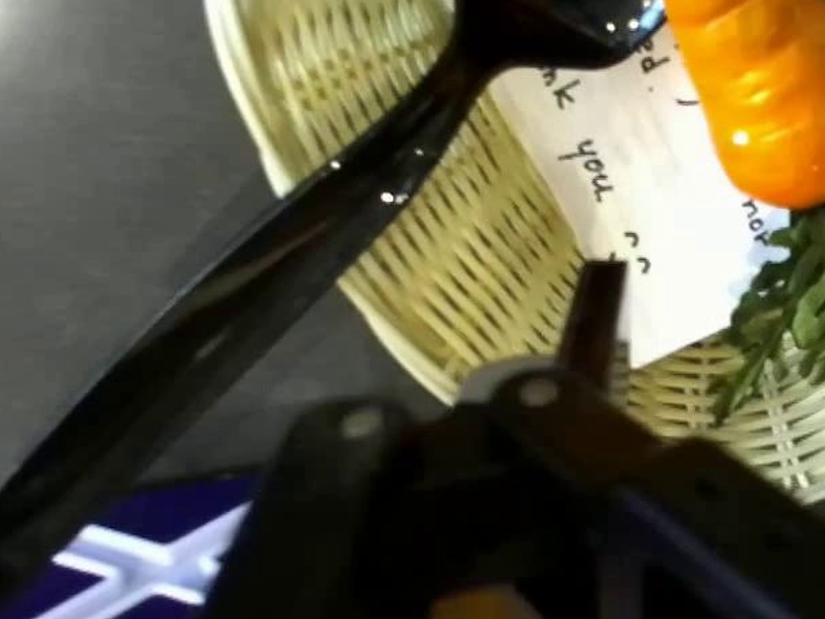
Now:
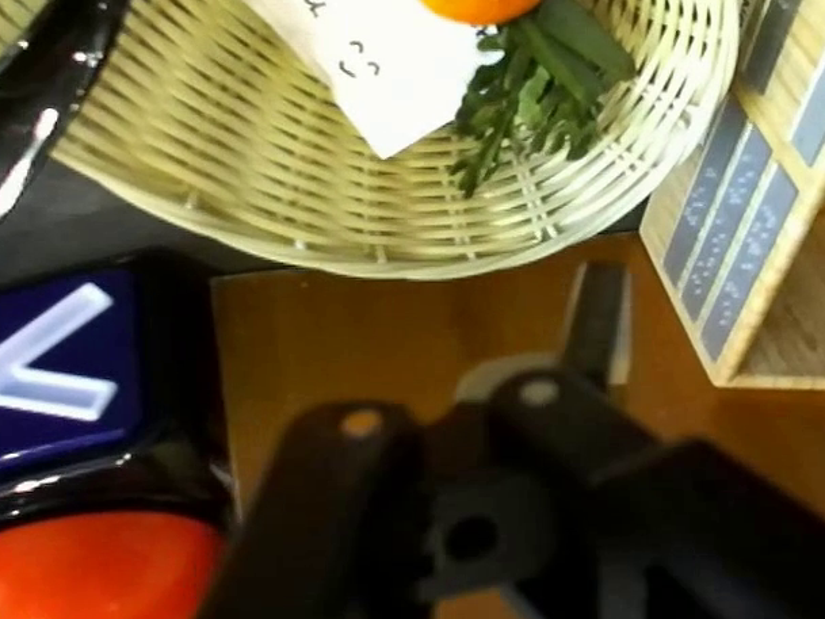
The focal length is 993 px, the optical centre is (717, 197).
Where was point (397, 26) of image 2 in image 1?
[674, 220]
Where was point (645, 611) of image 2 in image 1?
on the gripper
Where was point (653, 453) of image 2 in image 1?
on the gripper
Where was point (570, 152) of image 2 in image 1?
out of view
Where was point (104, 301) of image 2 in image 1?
hidden
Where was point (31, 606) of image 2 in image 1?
out of view
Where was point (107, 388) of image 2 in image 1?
hidden
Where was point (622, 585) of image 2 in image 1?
on the gripper
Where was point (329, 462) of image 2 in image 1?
on the gripper
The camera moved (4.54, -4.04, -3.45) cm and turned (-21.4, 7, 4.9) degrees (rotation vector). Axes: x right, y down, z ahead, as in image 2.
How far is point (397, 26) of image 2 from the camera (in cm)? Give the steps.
In image 1: (674, 220)
Lens distortion: small
Corrected for the turn = (674, 220) rotated by (21.4, -7, -4.9) degrees = (529, -159)
Parallax in y = -159 - 26 = -185 px
Pixels from centre = -159 - 197 = -356 px
Depth = (focal length · move down - pixels from centre · move ahead) / parallax = (993 · (-4.04) - (-356) · (-3.45)) / (-185) = (-4011.72 - 1228.2) / (-185) = -5239.92 / (-185) = 28.3 cm
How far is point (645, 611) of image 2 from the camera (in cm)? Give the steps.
In image 1: it moves with the camera, so can't triangulate
Depth ≈ 9.7 cm
